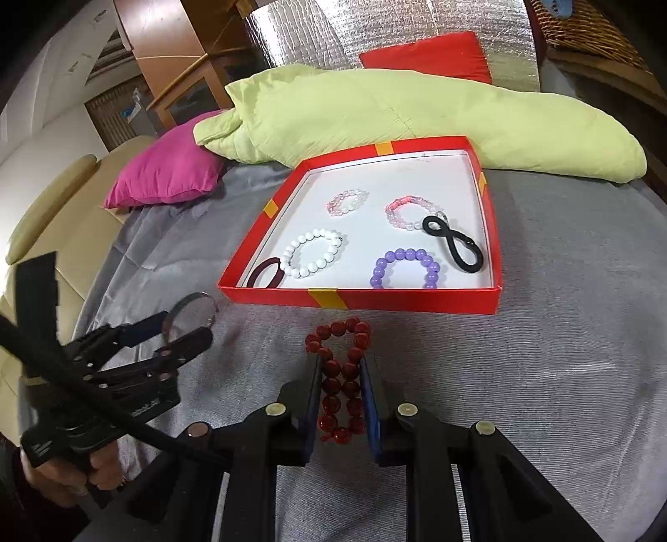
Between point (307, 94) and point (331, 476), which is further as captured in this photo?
point (307, 94)

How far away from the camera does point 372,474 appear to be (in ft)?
0.410

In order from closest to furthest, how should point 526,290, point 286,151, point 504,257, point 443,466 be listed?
point 443,466 < point 526,290 < point 504,257 < point 286,151

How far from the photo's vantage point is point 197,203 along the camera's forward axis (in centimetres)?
56.1

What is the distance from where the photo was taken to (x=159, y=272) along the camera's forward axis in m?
0.392

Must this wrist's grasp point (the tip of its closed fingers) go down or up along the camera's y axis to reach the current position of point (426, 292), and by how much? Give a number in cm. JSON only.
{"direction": "up", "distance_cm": 3.8}

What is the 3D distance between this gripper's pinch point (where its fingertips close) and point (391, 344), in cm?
6.0

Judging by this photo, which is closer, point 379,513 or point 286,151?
point 379,513

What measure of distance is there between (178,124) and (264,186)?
2.660ft

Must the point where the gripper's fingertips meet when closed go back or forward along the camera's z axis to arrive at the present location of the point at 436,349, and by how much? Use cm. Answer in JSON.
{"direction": "forward", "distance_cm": 3.3}

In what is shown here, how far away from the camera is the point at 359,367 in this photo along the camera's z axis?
4.74 inches

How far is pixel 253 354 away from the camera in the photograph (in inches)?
8.29

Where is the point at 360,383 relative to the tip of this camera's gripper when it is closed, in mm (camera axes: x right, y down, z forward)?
(9, 4, -18)

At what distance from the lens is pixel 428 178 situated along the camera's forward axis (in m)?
0.279

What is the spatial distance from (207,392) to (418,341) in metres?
0.186

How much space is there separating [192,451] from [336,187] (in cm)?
34.5

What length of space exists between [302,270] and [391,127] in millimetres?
252

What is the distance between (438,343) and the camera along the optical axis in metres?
0.164

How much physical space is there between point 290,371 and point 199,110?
3.547 feet

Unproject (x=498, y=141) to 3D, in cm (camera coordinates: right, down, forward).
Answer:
(21.5, -20.4, 24.8)

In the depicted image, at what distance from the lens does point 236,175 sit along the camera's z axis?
50.6 centimetres

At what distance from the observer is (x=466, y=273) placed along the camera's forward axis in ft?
0.603

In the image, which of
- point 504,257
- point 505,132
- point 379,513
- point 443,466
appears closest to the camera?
point 443,466

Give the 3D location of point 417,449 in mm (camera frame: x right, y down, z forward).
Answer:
(22, 43, 59)

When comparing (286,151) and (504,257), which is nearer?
(504,257)

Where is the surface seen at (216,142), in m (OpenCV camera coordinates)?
(-0.256, -0.321, 0.428)

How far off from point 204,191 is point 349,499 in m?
0.589
